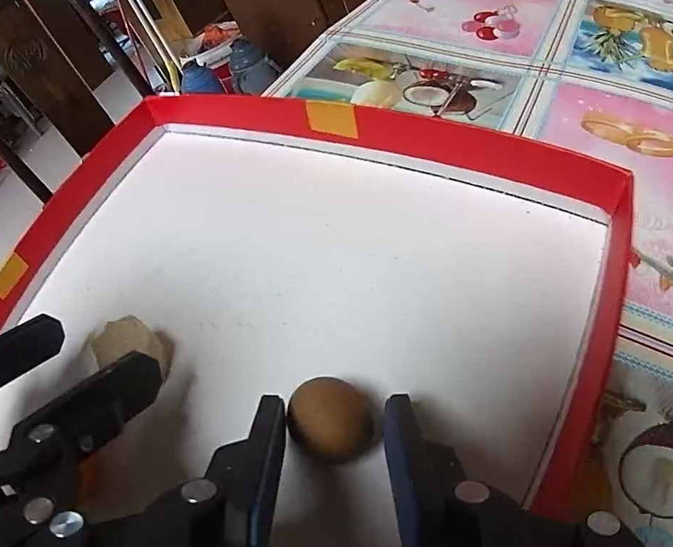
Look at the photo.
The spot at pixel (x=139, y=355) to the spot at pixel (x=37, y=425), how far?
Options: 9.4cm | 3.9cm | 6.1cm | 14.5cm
3.9cm
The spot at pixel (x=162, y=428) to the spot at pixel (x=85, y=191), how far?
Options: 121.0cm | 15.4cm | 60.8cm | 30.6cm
15.4cm
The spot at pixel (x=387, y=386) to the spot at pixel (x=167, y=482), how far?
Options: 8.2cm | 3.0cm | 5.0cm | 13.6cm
8.2cm
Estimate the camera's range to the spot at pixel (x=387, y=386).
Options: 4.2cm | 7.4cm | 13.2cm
13.2cm
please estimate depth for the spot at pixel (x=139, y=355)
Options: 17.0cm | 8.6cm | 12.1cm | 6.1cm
12.1cm
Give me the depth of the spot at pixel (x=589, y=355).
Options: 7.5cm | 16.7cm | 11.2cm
11.2cm
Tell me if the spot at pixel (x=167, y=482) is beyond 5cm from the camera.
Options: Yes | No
Yes
